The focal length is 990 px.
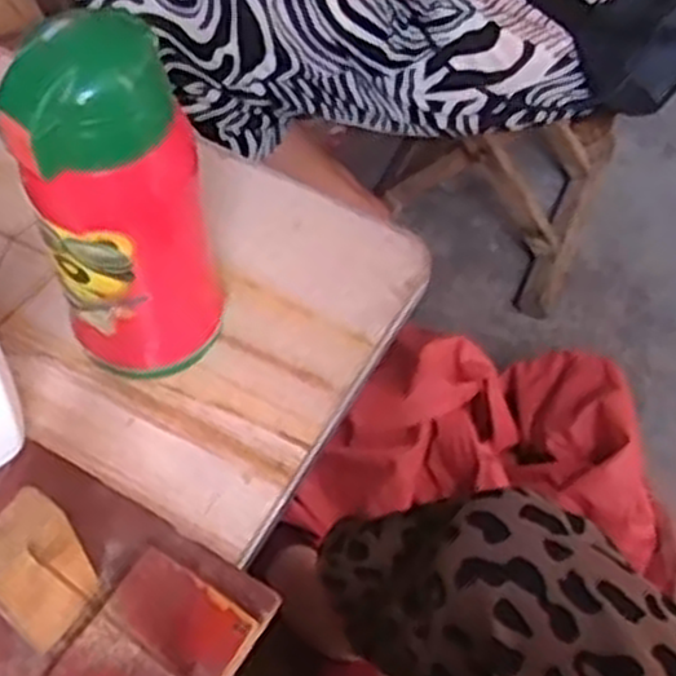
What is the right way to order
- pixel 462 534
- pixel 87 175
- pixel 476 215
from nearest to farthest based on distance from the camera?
pixel 87 175, pixel 462 534, pixel 476 215

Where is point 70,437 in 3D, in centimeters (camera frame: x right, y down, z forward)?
(-14.2, 5.3, 52.9)

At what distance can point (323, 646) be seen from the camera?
2.953ft

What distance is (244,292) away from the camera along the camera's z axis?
0.58 metres

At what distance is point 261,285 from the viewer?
1.916 feet

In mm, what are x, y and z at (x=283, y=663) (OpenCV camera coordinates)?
(-50, 297, 913)

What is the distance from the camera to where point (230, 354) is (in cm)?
55.9

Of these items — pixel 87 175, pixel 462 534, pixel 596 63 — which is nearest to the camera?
pixel 87 175

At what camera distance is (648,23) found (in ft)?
2.77

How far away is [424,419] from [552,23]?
0.37m

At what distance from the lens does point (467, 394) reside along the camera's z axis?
944 millimetres

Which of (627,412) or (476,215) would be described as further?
(476,215)

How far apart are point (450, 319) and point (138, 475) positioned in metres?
0.71

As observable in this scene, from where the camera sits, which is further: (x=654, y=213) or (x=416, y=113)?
(x=654, y=213)

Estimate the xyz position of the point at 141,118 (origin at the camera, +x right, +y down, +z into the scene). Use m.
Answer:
(-0.084, -0.094, 0.422)

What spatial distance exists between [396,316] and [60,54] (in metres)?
0.26

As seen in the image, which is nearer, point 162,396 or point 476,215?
point 162,396

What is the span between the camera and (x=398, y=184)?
1.30 m

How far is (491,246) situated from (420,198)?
0.373ft

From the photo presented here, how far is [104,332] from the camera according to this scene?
512 mm

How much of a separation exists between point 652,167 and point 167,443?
39.46 inches

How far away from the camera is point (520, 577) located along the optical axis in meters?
0.50

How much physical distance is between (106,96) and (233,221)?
200 mm
